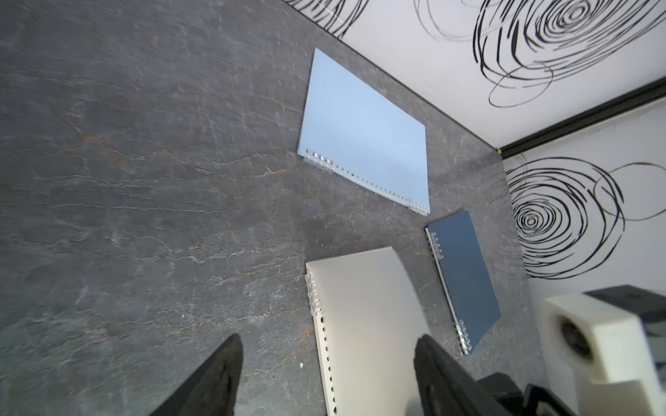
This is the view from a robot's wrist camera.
Question: In image terms, is the sheet at column 360, row 317 left of the end effector? True or false?
Answer: false

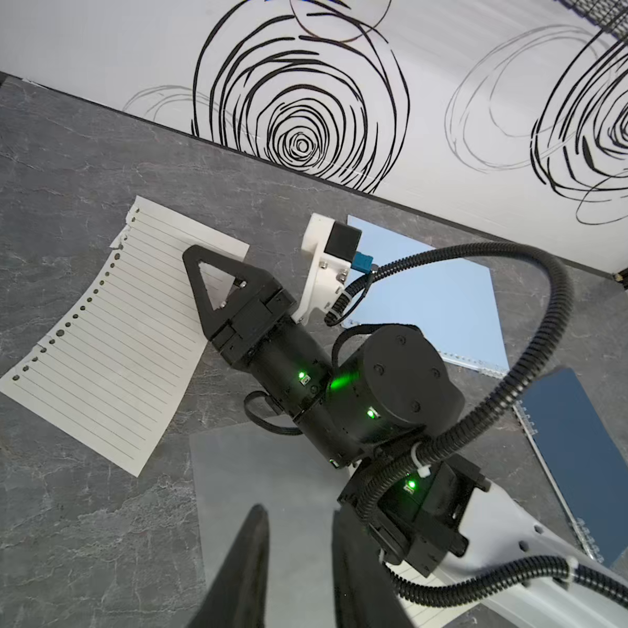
Question: In image terms, is the loose page at column 113, row 348 left of the end effector? True or false?
Answer: true

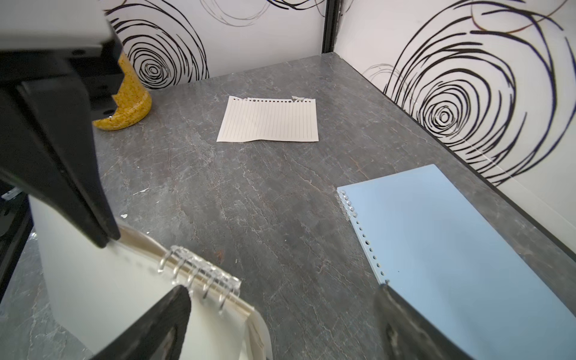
Question: In image terms, is the light-blue notebook at column 452, row 249 left of the end effector? True or false?
Answer: false

